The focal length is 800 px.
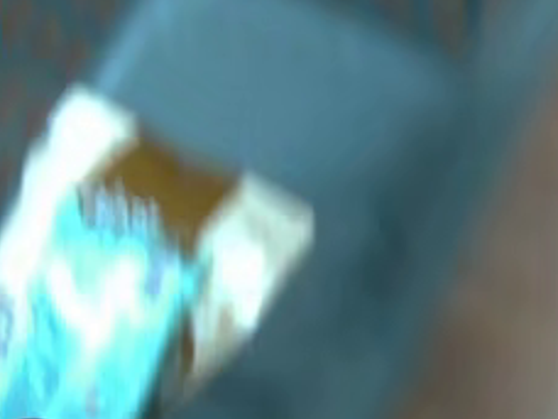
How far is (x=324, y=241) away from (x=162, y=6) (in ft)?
0.558

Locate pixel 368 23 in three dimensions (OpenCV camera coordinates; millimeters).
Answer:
(48, -99, 423)

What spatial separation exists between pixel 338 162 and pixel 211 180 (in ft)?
0.219

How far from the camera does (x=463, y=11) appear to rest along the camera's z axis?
34.3cm

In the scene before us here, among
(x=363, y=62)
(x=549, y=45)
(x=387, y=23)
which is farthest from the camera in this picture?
(x=363, y=62)

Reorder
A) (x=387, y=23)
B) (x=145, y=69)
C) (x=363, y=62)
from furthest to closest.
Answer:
(x=145, y=69) → (x=363, y=62) → (x=387, y=23)

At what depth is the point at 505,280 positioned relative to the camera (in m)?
0.419

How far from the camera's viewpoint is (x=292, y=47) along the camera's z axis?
0.451 m

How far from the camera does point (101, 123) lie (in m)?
0.455

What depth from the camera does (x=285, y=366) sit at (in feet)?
1.350

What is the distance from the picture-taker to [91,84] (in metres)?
0.471

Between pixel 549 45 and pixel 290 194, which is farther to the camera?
pixel 290 194

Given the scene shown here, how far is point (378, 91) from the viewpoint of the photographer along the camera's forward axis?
431 millimetres

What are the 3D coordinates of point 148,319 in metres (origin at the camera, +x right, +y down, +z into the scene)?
(-0.059, 0.052, 0.399)

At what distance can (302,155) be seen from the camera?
43.5cm

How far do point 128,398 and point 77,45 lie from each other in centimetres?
19.2

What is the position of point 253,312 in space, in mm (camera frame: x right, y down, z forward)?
(-11, 52, 417)

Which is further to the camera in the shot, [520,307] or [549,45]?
[520,307]

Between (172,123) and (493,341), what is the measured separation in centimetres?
21.2

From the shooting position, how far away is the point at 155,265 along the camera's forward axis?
40.9 cm

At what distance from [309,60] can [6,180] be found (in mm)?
171

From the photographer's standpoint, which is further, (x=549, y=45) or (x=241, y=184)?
(x=241, y=184)
